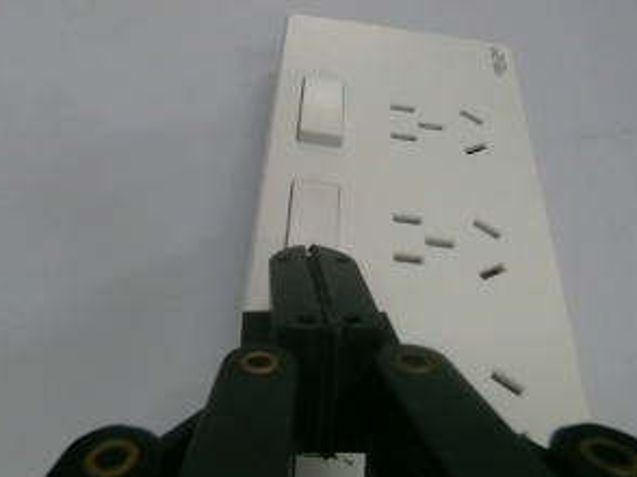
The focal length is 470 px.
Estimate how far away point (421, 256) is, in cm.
12.8
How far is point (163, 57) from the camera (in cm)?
19.3
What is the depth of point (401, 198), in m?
0.137
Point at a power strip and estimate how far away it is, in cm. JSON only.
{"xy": [401, 185], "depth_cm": 13.9}
